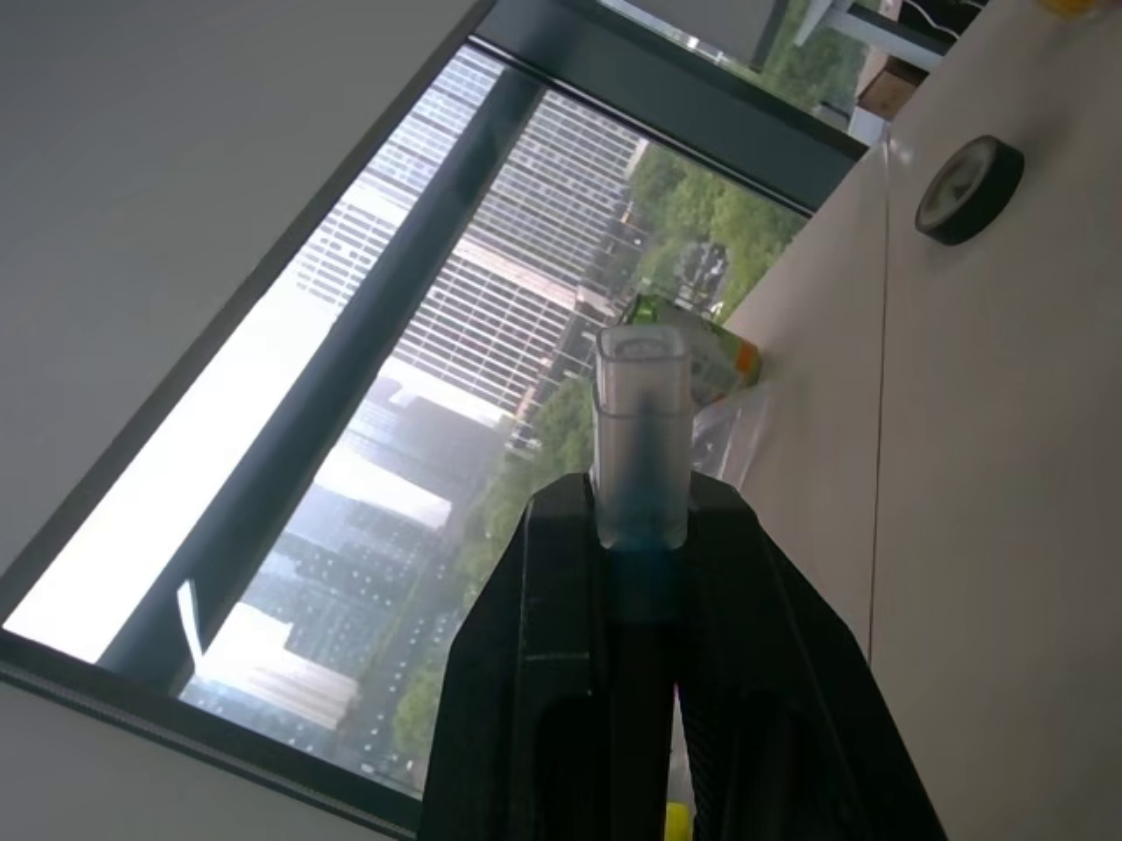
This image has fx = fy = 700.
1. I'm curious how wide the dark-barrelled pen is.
roughly 1.1 cm
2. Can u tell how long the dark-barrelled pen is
roughly 2.5 cm
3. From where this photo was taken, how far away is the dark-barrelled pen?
roughly 7.4 cm
